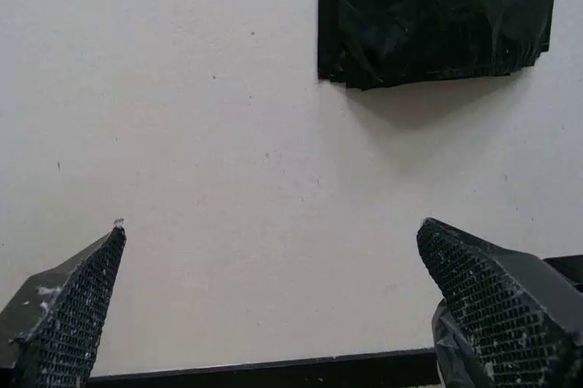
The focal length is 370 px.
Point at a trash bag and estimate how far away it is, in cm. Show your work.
Location: (419, 6)
Edge pixels: (318, 10), (551, 10)
Size in pixels = 551 - 318 = 233 px
True size ≈ 30.5 cm
Distance from the camera = focal length * true size / size in pixels = 370 * 30.5 / 233 = 48.4 cm
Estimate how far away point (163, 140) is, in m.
0.562
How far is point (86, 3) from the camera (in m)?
0.525
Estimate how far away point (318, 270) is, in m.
0.597
